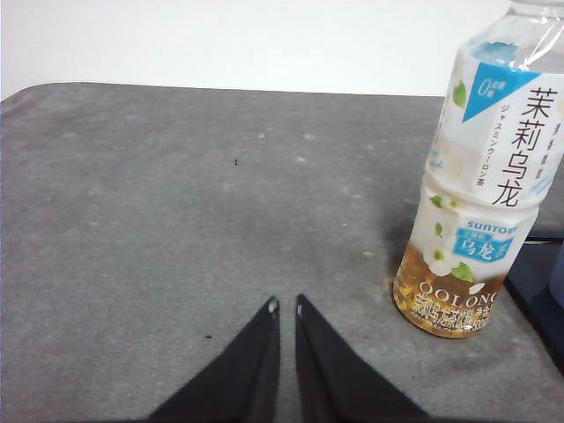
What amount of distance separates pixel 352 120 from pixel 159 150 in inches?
11.12

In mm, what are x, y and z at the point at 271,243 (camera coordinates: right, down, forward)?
(-14, 27, 339)

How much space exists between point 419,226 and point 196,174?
10.39 inches

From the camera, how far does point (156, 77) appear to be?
0.664m

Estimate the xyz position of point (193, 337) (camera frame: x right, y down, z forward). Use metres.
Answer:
(-0.060, 0.080, 0.255)

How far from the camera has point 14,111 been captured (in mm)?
553

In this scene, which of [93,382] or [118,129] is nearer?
[93,382]

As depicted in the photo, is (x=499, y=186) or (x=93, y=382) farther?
(x=93, y=382)

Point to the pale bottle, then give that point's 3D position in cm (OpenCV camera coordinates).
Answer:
(480,185), at (9.7, -1.3, 20.2)

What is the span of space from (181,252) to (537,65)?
0.864ft

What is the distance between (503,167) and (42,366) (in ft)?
0.895

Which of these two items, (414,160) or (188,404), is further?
(414,160)

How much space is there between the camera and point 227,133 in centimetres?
52.9

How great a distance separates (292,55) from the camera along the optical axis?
65.6 centimetres

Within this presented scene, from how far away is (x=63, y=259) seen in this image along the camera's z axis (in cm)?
30.9

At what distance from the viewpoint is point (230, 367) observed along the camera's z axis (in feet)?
0.268

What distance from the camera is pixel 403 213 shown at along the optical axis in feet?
1.275

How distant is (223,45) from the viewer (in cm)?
64.0
